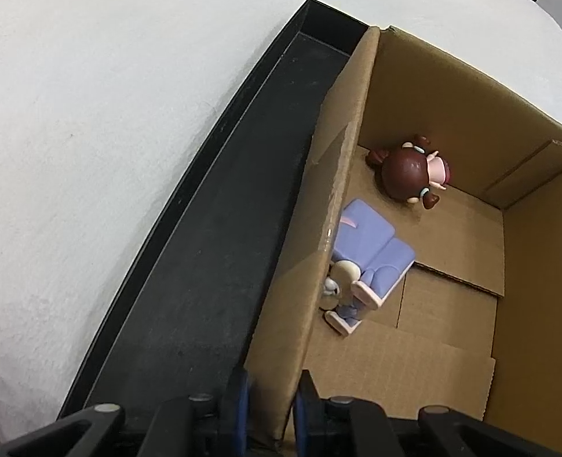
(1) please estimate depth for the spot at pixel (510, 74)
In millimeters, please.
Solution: 349 mm.
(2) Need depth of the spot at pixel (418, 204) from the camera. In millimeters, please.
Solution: 249 mm.
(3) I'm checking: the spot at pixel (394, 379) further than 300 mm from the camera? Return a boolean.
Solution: False
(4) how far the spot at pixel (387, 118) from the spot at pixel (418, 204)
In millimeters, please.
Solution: 56 mm.
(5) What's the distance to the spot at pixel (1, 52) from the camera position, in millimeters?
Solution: 230 mm.
